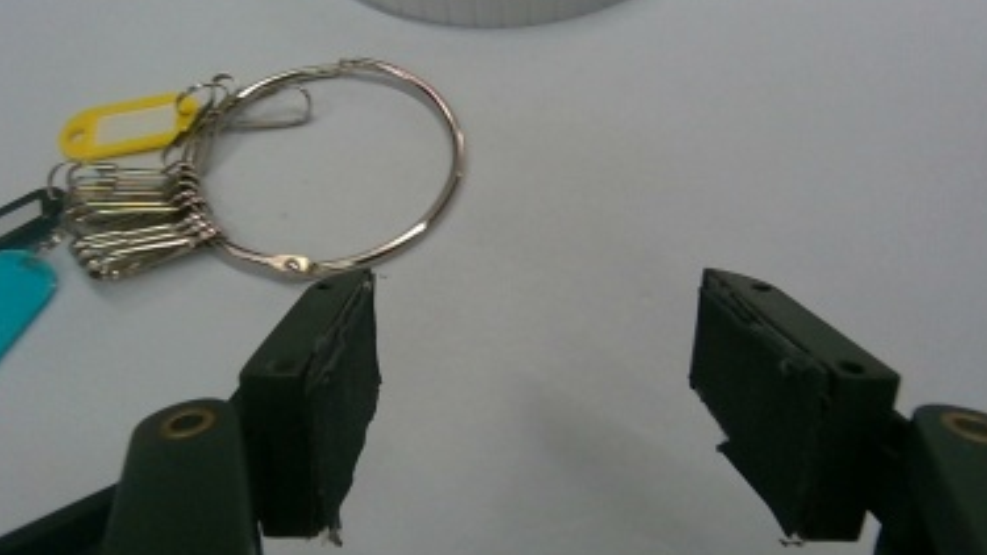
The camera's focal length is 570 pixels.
Report the longest visible dimension of the yellow tag located at (135, 124). 4.8 centimeters
camera to the yellow tag located at (135, 124) distance pls 19.4 centimeters
